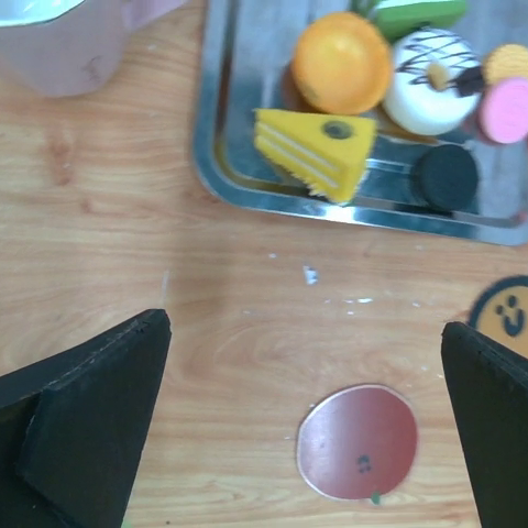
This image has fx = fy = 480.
<question>To push the pink disc away from the orange tart, should I put my hand on the right or left side of the pink disc, as seen from the camera?</question>
<answer>left</answer>
<question>When adding a border on one side to centre the pink disc, which side gets the border, right or left?</question>
<answer>right</answer>
